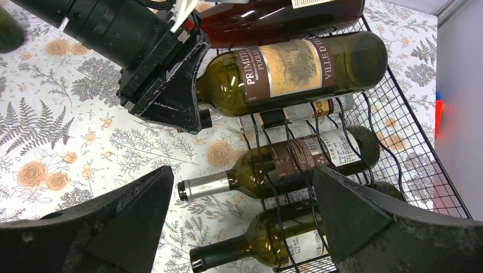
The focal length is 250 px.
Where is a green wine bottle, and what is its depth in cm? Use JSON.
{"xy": [265, 78], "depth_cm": 25.1}
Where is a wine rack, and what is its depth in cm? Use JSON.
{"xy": [409, 167], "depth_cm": 43.4}
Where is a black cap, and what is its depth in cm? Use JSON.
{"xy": [207, 119], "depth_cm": 36.2}
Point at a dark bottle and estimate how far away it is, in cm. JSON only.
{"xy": [263, 22], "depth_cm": 30.9}
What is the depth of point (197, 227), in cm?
37.2
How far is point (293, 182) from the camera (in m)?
0.33
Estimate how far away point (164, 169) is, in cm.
13.6
